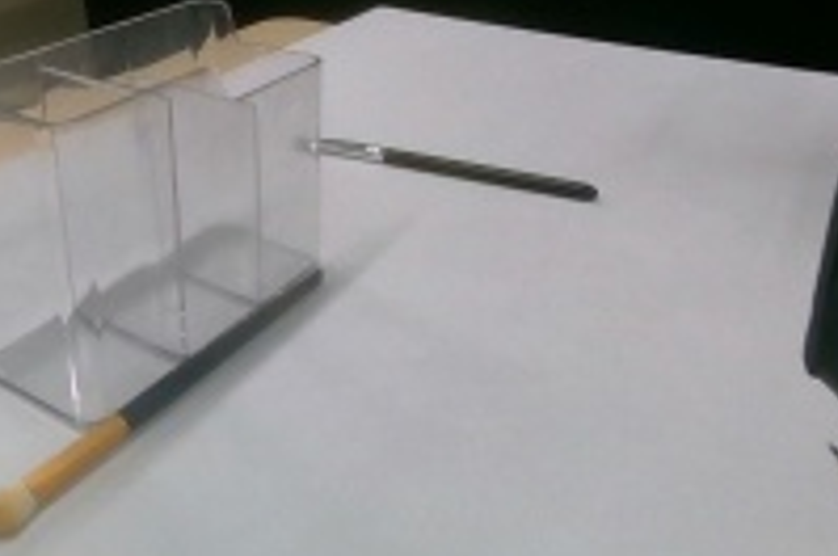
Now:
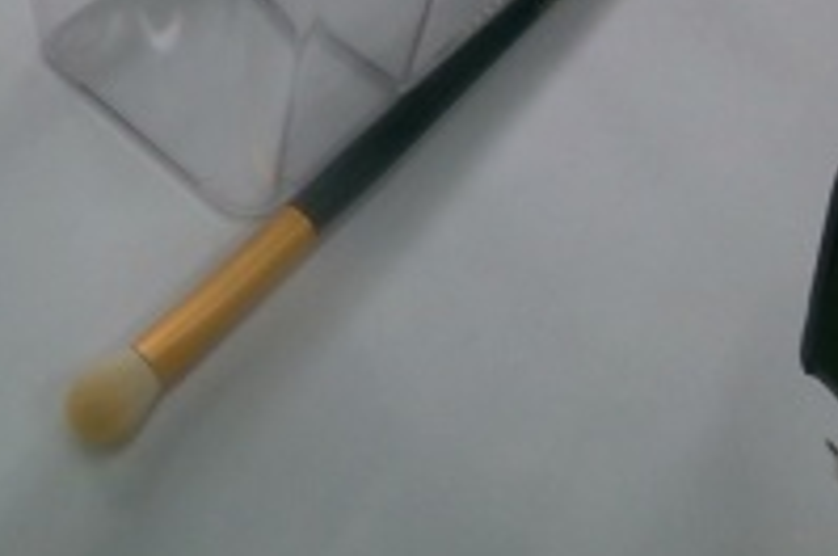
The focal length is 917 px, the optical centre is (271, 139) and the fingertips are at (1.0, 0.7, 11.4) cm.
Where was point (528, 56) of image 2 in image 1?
[266, 342]
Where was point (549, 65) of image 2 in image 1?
[278, 344]
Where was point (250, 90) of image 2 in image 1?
[97, 370]
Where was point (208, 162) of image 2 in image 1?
[73, 406]
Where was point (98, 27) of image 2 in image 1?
[15, 354]
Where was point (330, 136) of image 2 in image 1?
[139, 385]
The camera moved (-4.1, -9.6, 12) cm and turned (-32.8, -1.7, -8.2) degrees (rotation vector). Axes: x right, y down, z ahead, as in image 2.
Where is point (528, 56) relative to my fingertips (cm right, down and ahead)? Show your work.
Same point in image 1: (266, 342)
Lens distortion: small
Corrected for the turn = (266, 342) rotated by (32.8, 1.7, 8.2) degrees = (304, -200)
Disparity in y = -200 - 56 = -256 px
Pixels from centre = -200 - 139 = -339 px
Depth = (focal length * move down - pixels from centre * move ahead) / disparity = (917 * (-9.6) - (-339) * 12) / (-256) = (-8803.2 - (-4068)) / (-256) = -4735.2 / (-256) = 18.5 cm
Right of the camera = (x - centre x) * depth / focal length = (528 - 271) * 18.5 / 917 = 5.2 cm
Down from the camera = (y - centre y) * depth / focal length = (56 - 139) * 18.5 / 917 = -1.7 cm
Offset = (right, down, depth) - fingertips = (5.2, -1.7, 18.5) - (1.0, 0.7, 11.4) = (4.2, -2.4, 7.1) cm
Is that point where the fingertips would close? no
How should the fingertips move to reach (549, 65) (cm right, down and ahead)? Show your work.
Same point in image 1: (278, 344)
Lens distortion: small
Corrected for the turn = (278, 344) rotated by (32.8, 1.7, 8.2) degrees = (316, -196)
Disparity in y = -196 - 65 = -261 px
Pixels from centre = -196 - 139 = -335 px
Depth = (focal length * move down - pixels from centre * move ahead) / disparity = (917 * (-9.6) - (-335) * 12) / (-261) = (-8803.2 - (-4020)) / (-261) = -4783.2 / (-261) = 18.3 cm
Right of the camera = (x - centre x) * depth / focal length = (549 - 271) * 18.3 / 917 = 5.5 cm
Down from the camera = (y - centre y) * depth / focal length = (65 - 139) * 18.3 / 917 = -1.5 cm
Offset = (right, down, depth) - fingertips = (5.5, -1.5, 18.3) - (1.0, 0.7, 11.4) = (4.5, -2.2, 6.9) cm
Is that point where the fingertips would close? no
